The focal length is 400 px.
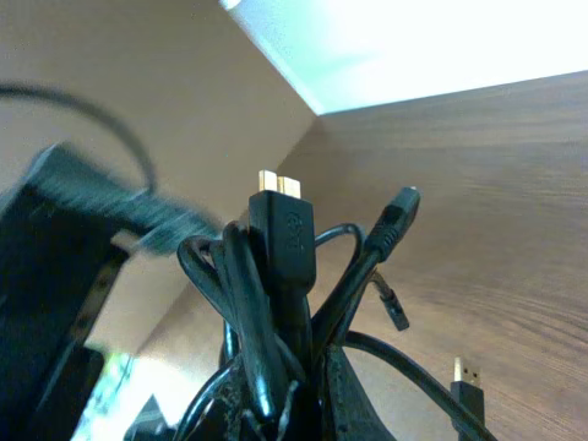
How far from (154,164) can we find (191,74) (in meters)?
0.234

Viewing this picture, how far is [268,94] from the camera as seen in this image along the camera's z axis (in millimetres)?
1060

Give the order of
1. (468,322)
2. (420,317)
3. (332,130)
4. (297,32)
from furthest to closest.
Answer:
(332,130)
(297,32)
(420,317)
(468,322)

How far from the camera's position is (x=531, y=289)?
0.425 meters

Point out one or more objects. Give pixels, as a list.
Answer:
- cables [282, 265]
- loose gold-tipped plug [466, 386]

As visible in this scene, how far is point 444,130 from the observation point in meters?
0.710

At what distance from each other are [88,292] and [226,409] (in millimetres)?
145

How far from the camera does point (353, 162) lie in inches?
33.69

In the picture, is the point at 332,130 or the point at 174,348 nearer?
the point at 174,348

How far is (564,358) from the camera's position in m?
0.363

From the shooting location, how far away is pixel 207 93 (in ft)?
3.201

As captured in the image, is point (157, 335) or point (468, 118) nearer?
point (468, 118)

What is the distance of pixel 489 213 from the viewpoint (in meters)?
0.527

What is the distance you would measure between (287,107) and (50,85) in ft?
1.818

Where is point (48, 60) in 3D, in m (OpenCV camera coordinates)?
(-0.493, -0.321, 0.802)

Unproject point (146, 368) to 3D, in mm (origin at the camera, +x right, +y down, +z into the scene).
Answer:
(-328, 329, 890)

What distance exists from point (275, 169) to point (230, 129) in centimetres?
16.3

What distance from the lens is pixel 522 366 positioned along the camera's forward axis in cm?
38.2
